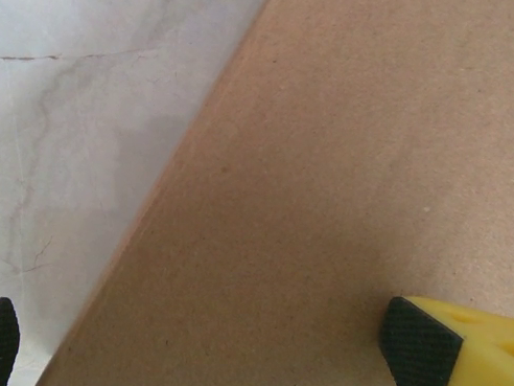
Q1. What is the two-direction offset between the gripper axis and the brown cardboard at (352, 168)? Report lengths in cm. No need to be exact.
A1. Right: 3 cm, up: 3 cm.

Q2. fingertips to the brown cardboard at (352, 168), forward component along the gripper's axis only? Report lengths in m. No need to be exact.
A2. Approx. 0.01 m.

